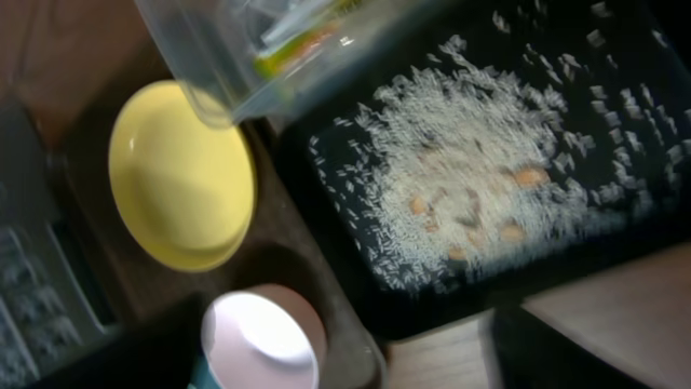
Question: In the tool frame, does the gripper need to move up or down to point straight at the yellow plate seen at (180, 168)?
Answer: It's down in the gripper's frame.

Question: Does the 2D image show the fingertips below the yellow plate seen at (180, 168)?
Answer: Yes.

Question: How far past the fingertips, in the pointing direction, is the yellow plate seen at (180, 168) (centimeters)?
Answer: Looks like 26.5 cm.

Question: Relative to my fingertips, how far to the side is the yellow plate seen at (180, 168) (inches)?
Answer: Probably 6.6 in to the left.

